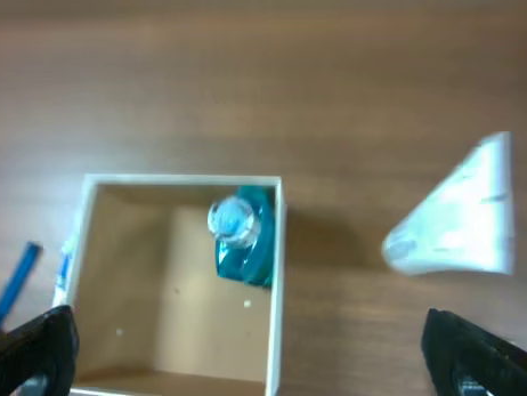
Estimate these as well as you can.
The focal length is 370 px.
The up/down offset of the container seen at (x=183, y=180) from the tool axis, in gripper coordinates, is 0.064 m down.
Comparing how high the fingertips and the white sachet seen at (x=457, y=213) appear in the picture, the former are lower.
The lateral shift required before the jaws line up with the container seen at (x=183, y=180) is 0.072 m to the left.
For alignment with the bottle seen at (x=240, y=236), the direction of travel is left.
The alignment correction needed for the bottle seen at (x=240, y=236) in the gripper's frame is 0.013 m to the left and 0.061 m down.
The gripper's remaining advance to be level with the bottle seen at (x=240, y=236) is 0.141 m.
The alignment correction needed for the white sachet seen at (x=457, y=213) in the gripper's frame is 0.127 m to the right and 0.042 m down.
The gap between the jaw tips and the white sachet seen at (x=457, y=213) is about 0.193 m.
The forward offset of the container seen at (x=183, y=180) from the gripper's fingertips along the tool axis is 0.243 m.
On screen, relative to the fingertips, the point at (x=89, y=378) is lower.
